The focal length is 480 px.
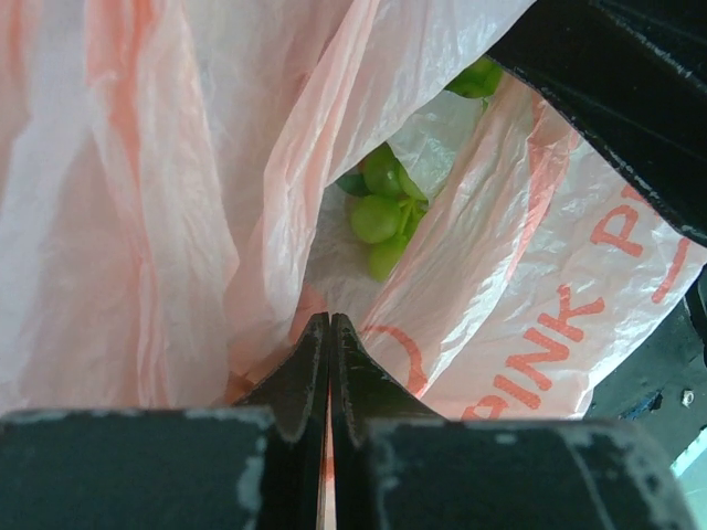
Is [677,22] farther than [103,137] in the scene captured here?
No

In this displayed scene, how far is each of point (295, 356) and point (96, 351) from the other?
0.088 meters

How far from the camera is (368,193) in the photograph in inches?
7.12

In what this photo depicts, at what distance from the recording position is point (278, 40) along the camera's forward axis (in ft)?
0.507

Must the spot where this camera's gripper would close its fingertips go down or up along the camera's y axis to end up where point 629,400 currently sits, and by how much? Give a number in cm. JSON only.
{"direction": "down", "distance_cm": 5.7}

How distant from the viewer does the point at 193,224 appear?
147mm

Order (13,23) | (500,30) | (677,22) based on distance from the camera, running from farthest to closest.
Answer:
(13,23)
(500,30)
(677,22)

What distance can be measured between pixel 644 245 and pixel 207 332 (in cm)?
13.8

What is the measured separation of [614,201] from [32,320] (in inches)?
7.59

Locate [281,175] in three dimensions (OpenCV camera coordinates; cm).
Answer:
(-1.9, -2.3, 12.3)

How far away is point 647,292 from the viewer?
0.503 ft

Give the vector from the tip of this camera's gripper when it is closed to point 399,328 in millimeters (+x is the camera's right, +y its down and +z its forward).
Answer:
(22, 2, 10)

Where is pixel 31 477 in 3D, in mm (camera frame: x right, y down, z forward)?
(-21, 14, 30)

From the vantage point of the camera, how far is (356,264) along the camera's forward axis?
0.614 feet

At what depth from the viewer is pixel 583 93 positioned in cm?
11.0

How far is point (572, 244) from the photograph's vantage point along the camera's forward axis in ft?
0.527

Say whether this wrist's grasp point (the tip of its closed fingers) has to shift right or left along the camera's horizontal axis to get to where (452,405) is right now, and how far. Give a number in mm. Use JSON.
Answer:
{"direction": "right", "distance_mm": 41}

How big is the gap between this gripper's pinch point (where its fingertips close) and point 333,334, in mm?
23

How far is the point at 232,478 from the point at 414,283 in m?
0.134

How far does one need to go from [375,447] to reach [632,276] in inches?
5.87

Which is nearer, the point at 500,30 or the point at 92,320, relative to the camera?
the point at 500,30

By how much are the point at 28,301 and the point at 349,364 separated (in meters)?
0.117

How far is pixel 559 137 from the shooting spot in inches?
6.23

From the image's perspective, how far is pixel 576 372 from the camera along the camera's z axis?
0.158m

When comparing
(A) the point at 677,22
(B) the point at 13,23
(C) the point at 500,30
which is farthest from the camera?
(B) the point at 13,23

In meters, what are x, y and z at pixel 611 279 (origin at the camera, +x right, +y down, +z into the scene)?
(0.083, 0.005, 0.156)
